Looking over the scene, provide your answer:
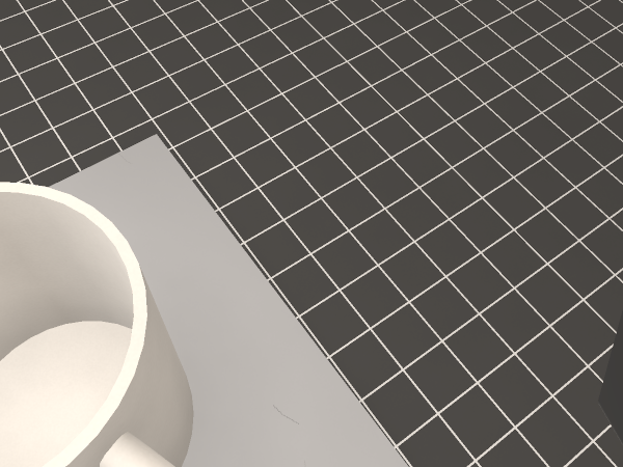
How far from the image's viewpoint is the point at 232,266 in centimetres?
24.7

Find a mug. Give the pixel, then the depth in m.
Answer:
(34, 337), 0.224 m

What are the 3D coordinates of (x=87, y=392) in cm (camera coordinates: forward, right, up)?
(21.6, -7.8, -5.6)

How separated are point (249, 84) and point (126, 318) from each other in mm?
136

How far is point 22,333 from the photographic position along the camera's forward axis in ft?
0.718

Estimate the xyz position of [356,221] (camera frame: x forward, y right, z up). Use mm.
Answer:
(263, 19, 5)

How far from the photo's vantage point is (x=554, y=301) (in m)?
0.249

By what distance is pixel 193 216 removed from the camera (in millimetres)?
258

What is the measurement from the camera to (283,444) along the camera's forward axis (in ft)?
0.702

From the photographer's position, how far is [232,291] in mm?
242

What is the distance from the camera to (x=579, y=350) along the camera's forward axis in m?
0.239

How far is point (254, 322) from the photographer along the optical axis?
0.236 metres

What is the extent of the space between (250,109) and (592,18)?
0.648 feet

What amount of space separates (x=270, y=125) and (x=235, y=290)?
0.087 meters

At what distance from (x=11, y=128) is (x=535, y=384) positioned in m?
0.248
